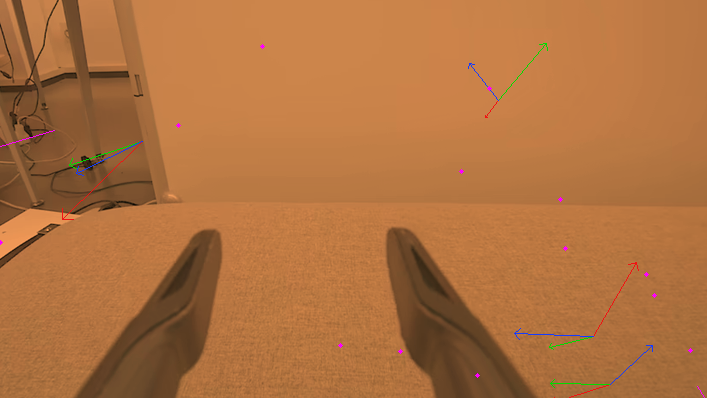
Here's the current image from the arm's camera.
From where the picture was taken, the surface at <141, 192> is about 51.1in away.
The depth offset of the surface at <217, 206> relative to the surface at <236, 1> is -4.3in.
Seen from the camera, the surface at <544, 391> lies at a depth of 10.1in.
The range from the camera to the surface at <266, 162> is 27.9in.
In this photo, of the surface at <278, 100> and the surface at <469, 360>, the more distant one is the surface at <278, 100>.
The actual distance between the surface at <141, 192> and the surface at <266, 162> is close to 31.7in.
